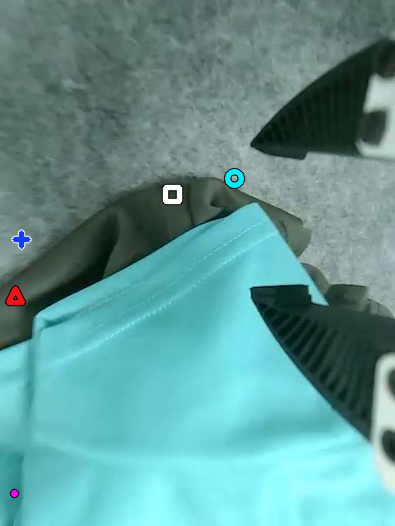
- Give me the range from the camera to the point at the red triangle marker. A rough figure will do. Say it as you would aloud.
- seventeen centimetres
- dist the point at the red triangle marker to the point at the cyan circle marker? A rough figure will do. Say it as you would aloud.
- twelve centimetres
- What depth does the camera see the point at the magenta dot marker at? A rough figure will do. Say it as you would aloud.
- sixteen centimetres
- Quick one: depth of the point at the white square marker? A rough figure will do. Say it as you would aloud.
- eighteen centimetres
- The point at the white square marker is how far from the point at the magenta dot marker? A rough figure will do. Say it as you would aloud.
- fifteen centimetres
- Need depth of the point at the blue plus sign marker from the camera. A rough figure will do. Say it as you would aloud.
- eighteen centimetres
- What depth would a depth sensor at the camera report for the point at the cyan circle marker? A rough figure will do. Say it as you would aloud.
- twenty centimetres
